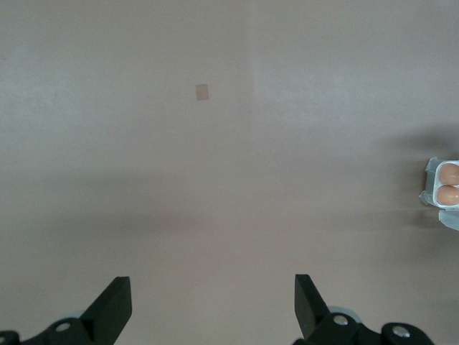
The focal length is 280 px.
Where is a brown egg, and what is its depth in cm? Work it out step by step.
Position in the image: (447, 177)
Edge pixels: (449, 163), (449, 185)
Size in the image = 185 - 163 = 22 px
Real size ≈ 4.4 cm
Depth = focal length * real size / size in the image = 280 * 4.4 / 22 = 56.0 cm
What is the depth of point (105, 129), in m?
0.546
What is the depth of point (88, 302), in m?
0.603
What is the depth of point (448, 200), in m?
0.558
